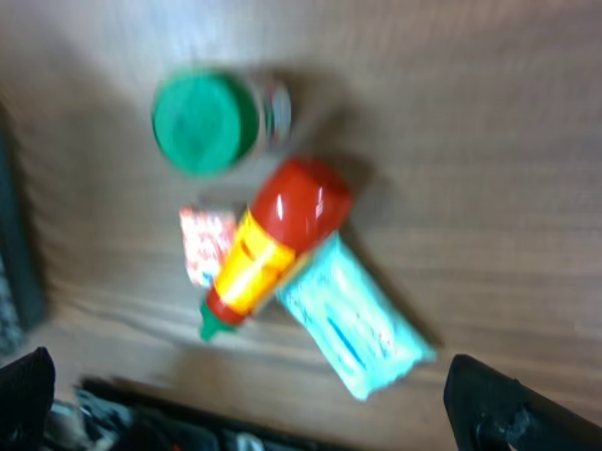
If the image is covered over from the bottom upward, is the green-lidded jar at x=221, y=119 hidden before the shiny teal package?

No

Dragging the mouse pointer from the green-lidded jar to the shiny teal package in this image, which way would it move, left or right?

Right

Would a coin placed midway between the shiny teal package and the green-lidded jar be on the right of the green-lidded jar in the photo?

Yes

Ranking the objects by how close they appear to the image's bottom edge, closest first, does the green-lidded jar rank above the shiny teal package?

No

